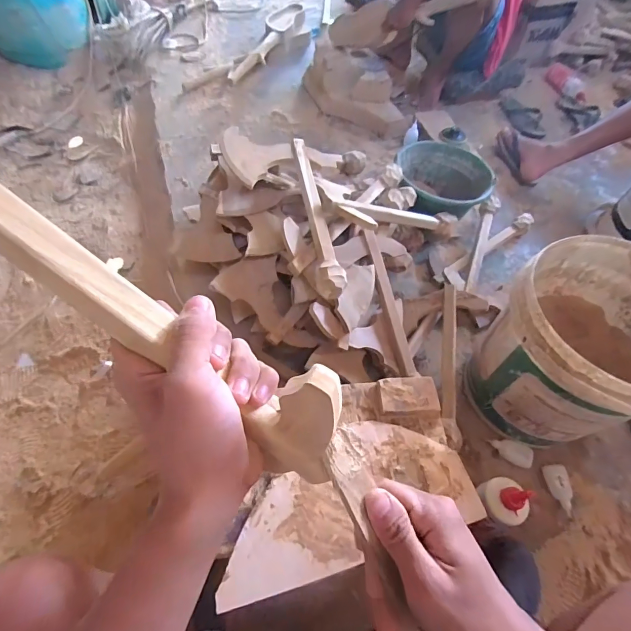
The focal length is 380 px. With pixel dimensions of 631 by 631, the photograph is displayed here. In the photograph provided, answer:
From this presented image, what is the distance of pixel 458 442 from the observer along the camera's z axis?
721mm

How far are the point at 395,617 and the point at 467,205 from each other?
86.5 centimetres

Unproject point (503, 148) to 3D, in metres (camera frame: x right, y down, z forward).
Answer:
(0.645, -0.575, 1.303)

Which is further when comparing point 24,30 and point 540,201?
point 24,30

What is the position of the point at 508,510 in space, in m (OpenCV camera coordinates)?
(0.278, 0.281, 0.545)

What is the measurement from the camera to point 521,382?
2.128 feet

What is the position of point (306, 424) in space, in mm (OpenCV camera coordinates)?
(-6, 65, 227)

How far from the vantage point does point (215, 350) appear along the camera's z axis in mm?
234

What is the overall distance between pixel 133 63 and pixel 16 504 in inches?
63.72

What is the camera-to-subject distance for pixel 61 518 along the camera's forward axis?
0.731m

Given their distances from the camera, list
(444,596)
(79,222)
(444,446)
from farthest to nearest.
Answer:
(79,222)
(444,446)
(444,596)

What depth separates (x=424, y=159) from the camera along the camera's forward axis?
1028 millimetres

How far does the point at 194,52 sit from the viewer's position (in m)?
1.580

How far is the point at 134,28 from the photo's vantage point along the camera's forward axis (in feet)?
5.046

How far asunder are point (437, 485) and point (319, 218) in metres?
0.497

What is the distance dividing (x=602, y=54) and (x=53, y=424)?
7.428 ft

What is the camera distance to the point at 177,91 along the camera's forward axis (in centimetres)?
143.2

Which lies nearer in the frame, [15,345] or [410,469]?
[410,469]

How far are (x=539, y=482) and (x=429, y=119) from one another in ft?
3.889

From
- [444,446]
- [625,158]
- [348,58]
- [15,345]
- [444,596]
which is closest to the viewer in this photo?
[444,596]

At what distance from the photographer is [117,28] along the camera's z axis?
1541mm

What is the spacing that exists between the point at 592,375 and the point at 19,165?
1.698 m

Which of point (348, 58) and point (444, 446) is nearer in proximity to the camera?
point (444, 446)
